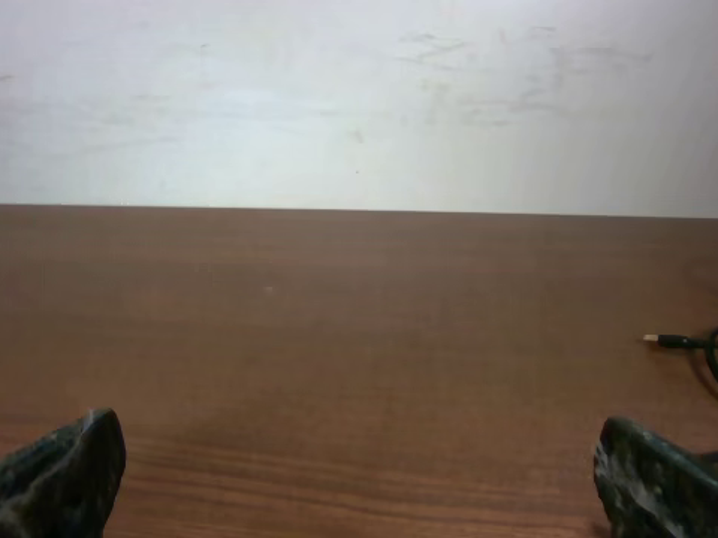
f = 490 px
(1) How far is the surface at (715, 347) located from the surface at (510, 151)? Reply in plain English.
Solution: The actual distance between the surface at (715, 347) and the surface at (510, 151) is close to 300 mm.
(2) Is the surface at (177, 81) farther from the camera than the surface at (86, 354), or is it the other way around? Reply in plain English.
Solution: Of the surface at (177, 81) and the surface at (86, 354), the camera is farther from the surface at (177, 81).
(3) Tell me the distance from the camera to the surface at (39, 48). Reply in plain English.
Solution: The surface at (39, 48) lies at roughly 586 mm from the camera.
